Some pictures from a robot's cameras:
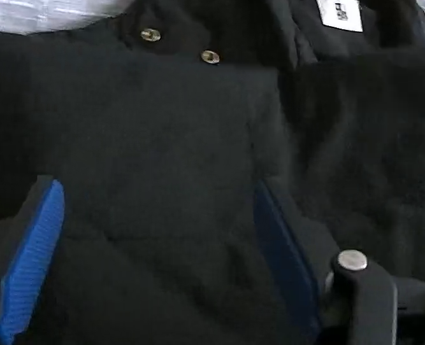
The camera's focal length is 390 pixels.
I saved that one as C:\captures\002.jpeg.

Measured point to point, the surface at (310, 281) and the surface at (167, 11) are 24 cm apart.
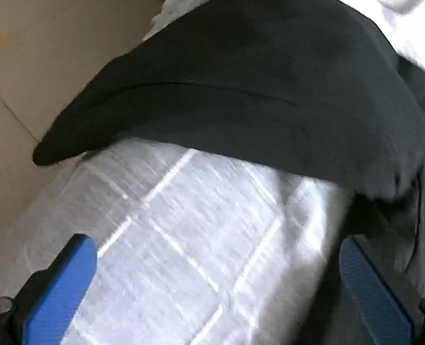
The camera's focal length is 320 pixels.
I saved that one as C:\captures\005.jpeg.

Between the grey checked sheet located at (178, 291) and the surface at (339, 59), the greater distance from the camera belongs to the surface at (339, 59).
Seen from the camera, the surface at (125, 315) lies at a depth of 14 cm.
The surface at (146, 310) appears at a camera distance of 14 cm.
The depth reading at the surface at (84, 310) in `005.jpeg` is 13 cm.
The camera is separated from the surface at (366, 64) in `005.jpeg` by 21 cm.
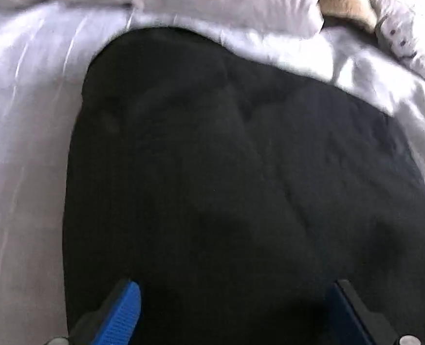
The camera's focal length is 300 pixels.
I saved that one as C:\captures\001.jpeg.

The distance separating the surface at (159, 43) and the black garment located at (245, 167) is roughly 13 cm.
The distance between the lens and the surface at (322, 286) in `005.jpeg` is 20 cm.
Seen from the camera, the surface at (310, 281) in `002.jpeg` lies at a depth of 8 cm.
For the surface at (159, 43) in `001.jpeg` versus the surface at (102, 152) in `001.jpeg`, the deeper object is the surface at (159, 43) in `001.jpeg`.
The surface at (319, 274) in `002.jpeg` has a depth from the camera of 8 cm.
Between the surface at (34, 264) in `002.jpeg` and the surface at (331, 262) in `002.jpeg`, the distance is 7 cm.
